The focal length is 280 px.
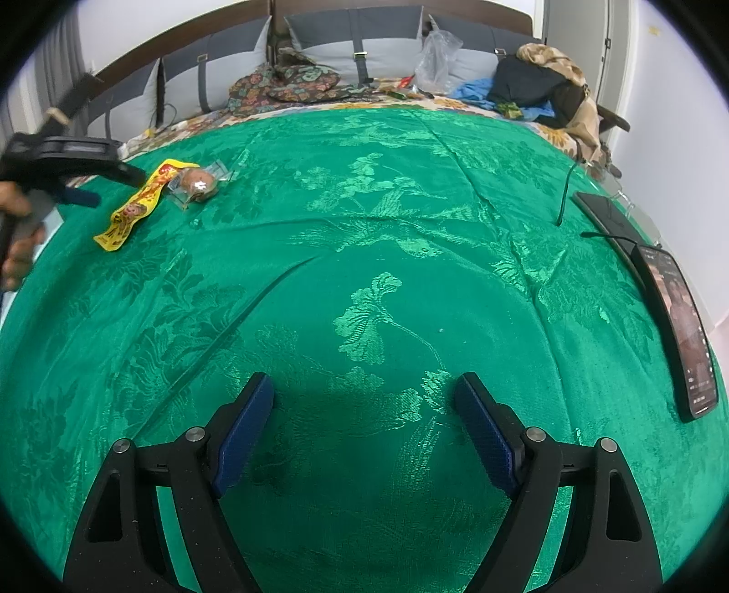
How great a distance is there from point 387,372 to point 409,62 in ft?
3.954

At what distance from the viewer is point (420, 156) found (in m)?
0.259

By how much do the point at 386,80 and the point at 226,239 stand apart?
40.00 inches

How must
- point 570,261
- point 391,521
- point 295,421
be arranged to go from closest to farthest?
point 391,521
point 295,421
point 570,261

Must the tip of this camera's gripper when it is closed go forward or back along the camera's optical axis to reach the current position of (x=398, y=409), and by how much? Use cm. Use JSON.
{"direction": "back", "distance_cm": 2.0}

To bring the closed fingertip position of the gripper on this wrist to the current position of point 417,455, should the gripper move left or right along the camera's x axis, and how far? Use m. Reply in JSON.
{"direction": "right", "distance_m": 0.021}

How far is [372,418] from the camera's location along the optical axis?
0.353 ft

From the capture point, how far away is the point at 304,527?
7.9 cm

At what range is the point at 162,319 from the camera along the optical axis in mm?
139

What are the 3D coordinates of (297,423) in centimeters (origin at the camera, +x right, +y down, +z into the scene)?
(-2.7, 5.1, 10.6)

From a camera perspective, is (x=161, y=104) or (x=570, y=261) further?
(x=161, y=104)

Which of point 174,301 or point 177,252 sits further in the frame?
point 177,252

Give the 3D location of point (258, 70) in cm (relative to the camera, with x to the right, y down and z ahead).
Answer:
(-41.6, -92.5, 78.6)

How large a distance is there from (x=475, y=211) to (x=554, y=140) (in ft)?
2.785

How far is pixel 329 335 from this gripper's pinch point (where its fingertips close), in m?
0.026

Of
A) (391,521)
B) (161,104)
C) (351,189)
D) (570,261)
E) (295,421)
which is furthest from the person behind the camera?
(161,104)

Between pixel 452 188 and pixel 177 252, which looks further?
pixel 452 188

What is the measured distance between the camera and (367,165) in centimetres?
24.4

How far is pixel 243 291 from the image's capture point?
0.151 meters

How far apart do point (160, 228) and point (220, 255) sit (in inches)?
3.88

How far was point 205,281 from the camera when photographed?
15.7 cm

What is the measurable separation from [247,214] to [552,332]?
224 mm

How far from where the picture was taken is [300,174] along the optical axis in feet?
0.780

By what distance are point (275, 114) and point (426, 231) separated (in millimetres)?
754

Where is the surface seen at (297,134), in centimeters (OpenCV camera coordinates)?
(-8.4, -21.9, 31.7)

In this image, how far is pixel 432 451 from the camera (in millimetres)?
98

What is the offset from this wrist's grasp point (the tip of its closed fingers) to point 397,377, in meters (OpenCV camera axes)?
(0.014, -0.003, -0.011)
